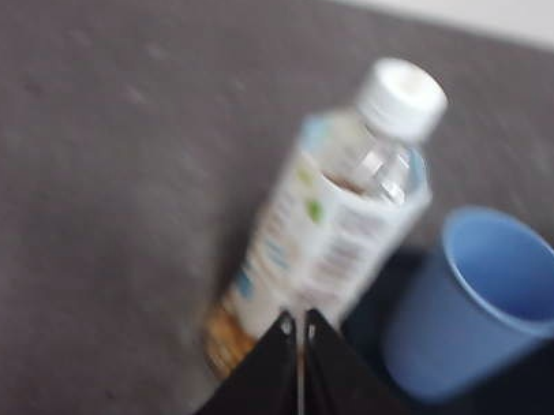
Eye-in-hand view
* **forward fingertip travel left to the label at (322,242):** 0.136 meters.
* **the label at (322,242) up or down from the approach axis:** Down.
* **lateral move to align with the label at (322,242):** Right 0.009 meters.
